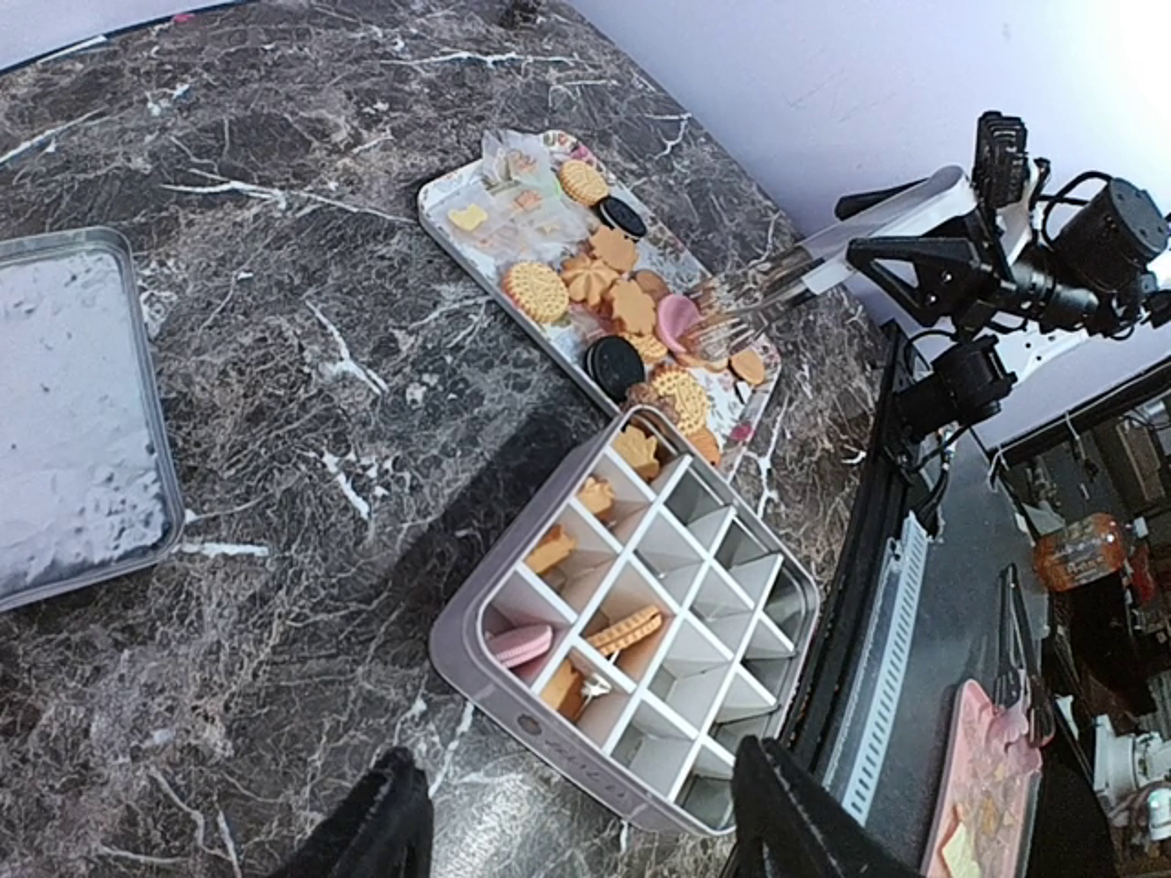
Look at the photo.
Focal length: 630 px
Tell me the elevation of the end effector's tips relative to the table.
20.2 cm
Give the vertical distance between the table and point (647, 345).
1.6 cm
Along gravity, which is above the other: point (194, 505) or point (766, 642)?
point (766, 642)
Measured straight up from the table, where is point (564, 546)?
3.6 cm
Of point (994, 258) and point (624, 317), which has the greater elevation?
point (994, 258)
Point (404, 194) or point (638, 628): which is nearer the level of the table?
point (404, 194)
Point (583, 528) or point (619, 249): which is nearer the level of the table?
point (619, 249)
